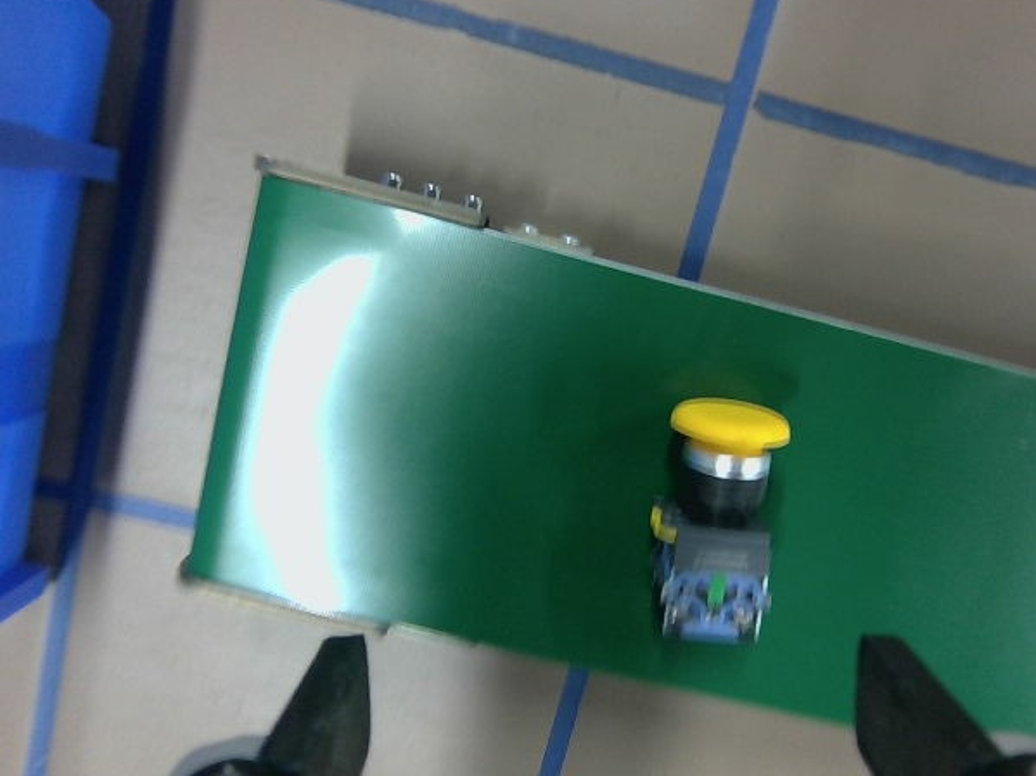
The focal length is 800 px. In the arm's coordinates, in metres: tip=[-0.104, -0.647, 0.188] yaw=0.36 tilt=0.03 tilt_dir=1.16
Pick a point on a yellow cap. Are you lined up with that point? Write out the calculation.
Yellow cap: pixel (739, 429)
Going straight down, the gripper lands at: (587, 489)
Offset right in the picture ≈ 0.052 m
Offset up in the picture ≈ 0.023 m
Picture right, in the arm's axes = (cos(yaw), sin(yaw)) = (cos(0.36), sin(0.36)) = (0.936, 0.352)
Picture up, in the arm's axes = (-sin(yaw), cos(yaw)) = (-0.352, 0.936)
Move = offset right × picture right + offset up × picture up = 0.052 × (0.936, 0.352) + 0.023 × (-0.352, 0.936) = (0.041, 0.040) m
Goal = tip + move = (-0.104, -0.647) + (0.041, 0.040) = (-0.063, -0.607) m
Distance to move = √(0.041² + 0.040²) = 0.057 m
Lined up (within 0.02 m)? 0.057 ≥ 0.02, so no
